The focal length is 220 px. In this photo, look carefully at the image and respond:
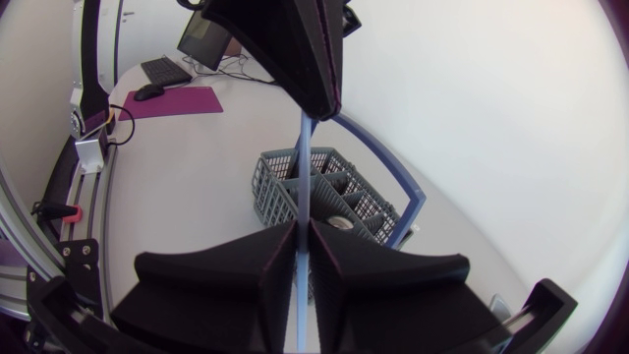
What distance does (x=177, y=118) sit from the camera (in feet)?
1.869

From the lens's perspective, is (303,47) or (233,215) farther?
(233,215)

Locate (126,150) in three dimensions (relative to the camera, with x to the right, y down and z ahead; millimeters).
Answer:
(-422, -35, 401)

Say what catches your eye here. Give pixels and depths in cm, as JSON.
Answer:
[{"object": "basket", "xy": [334, 198], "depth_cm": 31.6}]

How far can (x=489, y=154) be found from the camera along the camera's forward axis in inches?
20.39

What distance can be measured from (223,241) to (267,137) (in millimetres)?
358

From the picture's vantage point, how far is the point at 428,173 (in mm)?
715

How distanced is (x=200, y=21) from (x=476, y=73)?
132.4cm

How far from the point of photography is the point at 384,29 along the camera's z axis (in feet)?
2.486

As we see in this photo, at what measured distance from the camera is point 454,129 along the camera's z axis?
0.612 meters

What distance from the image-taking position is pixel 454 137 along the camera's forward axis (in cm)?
61.6

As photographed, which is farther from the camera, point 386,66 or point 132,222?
point 386,66

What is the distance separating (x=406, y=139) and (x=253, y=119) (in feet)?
1.814

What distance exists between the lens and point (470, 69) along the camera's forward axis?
20.63 inches

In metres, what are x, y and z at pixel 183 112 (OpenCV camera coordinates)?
(-0.378, -0.165, 0.605)

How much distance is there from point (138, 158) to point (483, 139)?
0.939m

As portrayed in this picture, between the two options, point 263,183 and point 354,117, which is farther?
point 354,117

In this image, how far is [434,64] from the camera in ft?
2.052
